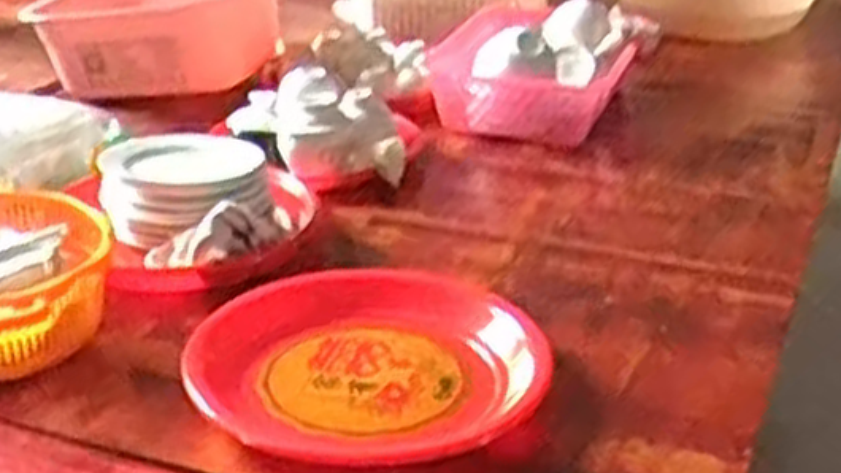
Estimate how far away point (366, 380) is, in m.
0.857
